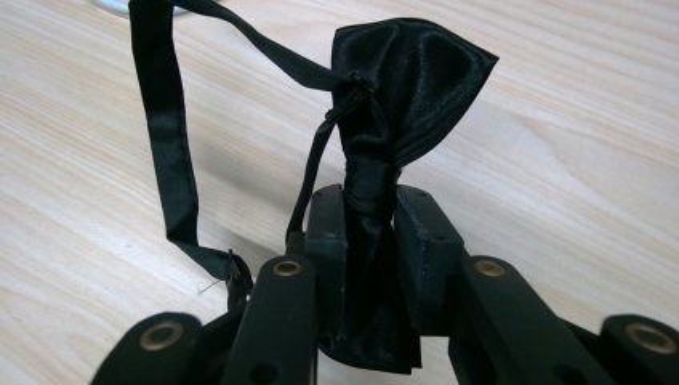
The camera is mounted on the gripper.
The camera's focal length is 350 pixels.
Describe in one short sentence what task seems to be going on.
A gripper is picking up or holding a black bow tie above a light wooden surface.
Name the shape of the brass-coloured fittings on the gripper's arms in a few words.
Round, like small rings.
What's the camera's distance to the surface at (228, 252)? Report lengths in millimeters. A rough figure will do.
169
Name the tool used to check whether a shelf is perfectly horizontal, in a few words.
A spirit level.
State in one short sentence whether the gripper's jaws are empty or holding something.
The jaws are holding something between them.
